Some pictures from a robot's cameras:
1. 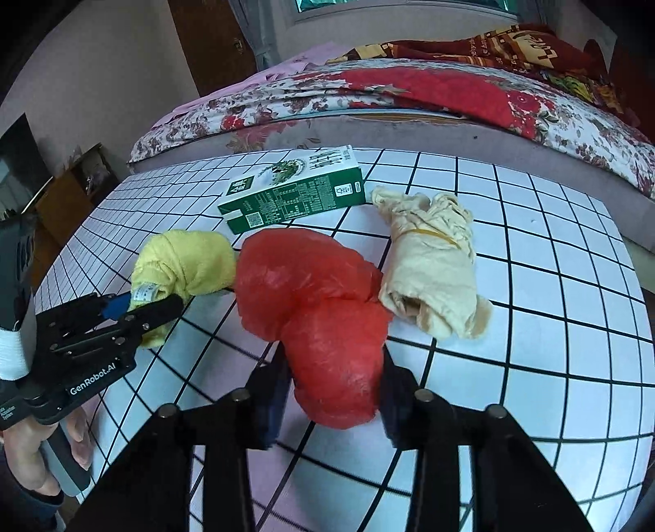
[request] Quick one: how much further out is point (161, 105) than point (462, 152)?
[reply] about 132.5cm
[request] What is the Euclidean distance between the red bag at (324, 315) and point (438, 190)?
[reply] about 18.0cm
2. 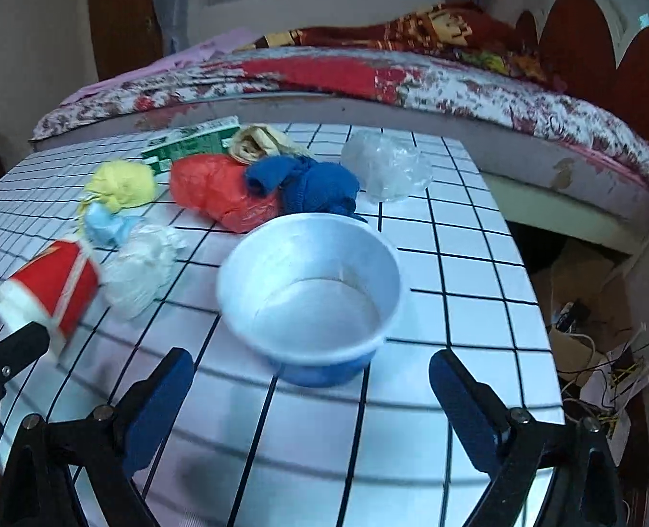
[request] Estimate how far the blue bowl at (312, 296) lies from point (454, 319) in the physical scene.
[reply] about 8.9cm
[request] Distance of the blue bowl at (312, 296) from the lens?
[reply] about 18.1cm
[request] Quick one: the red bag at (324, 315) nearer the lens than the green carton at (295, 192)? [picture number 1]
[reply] yes
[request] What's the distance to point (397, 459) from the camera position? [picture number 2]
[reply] about 11.0cm
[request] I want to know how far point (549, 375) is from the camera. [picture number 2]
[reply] about 13.0cm
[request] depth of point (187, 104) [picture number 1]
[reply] about 66.5cm
